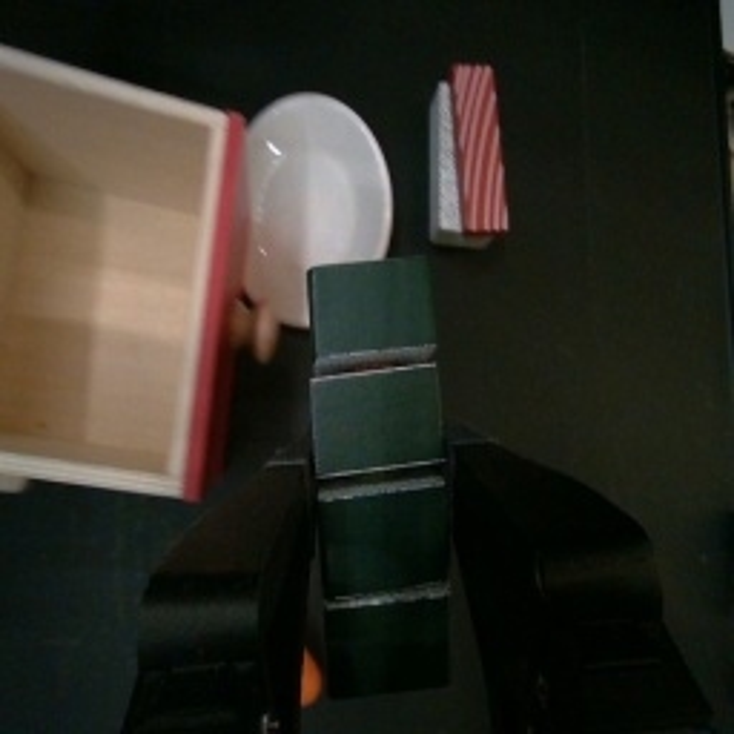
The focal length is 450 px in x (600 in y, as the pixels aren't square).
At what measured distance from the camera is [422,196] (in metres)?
0.28

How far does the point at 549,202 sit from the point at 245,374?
0.679 ft

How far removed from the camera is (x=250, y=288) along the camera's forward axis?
9.98 inches

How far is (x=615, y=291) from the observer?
29.0 cm

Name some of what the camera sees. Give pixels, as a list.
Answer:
- sushi roll (374, 359)

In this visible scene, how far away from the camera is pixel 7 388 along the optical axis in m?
0.23

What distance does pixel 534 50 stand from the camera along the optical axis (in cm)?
29.6

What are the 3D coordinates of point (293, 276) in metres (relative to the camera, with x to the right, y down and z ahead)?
(-0.043, -0.041, 0.261)

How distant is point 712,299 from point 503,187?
0.543ft

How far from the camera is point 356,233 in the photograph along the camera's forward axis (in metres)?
0.27

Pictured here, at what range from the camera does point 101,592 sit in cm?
24.4

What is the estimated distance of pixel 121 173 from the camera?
9.00 inches

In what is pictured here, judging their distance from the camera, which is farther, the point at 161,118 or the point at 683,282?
the point at 683,282

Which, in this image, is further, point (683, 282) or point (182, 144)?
point (683, 282)

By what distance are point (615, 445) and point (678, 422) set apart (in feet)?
0.15

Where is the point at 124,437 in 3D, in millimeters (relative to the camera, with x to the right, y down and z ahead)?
(-132, 27, 242)

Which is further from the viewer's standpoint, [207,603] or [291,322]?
[291,322]

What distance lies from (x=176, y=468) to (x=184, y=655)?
0.334 feet
